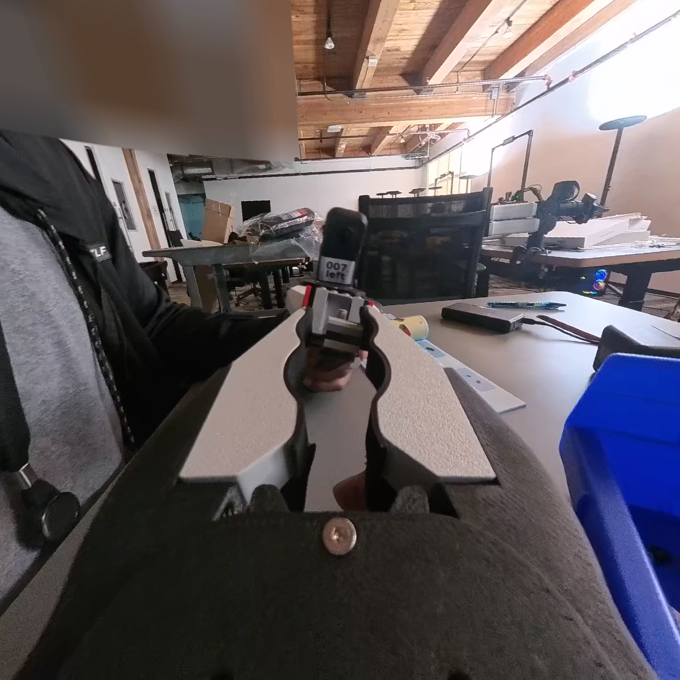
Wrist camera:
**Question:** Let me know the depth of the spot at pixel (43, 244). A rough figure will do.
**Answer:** That's 24 centimetres.

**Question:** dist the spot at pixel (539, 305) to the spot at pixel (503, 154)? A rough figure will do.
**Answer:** roughly 498 centimetres

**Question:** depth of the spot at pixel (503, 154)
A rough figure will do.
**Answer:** 424 centimetres or so.

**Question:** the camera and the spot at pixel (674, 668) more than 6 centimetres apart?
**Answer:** Yes.

